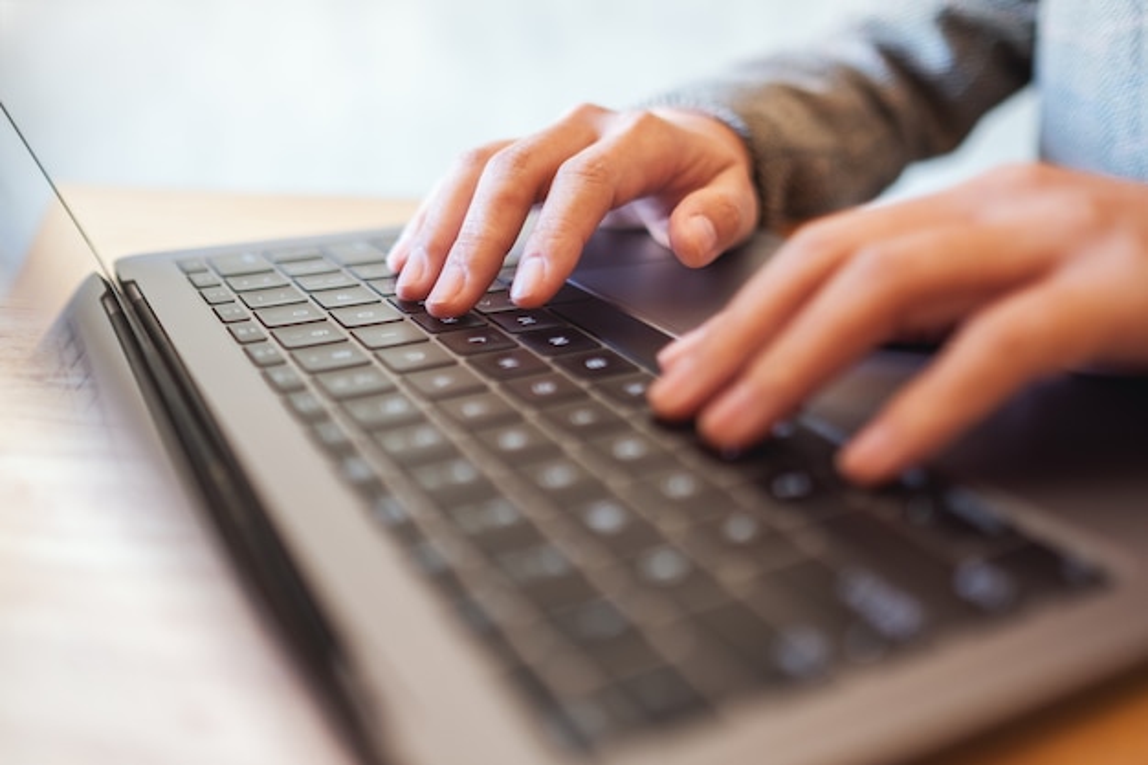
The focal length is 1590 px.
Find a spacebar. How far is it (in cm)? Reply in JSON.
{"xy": [615, 329], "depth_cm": 39.8}
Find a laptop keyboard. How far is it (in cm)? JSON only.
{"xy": [613, 503], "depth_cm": 29.2}
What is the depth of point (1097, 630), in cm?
26.1
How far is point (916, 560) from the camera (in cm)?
27.5
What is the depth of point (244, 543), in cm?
28.9
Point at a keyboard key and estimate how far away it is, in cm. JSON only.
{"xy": [545, 575], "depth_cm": 27.0}
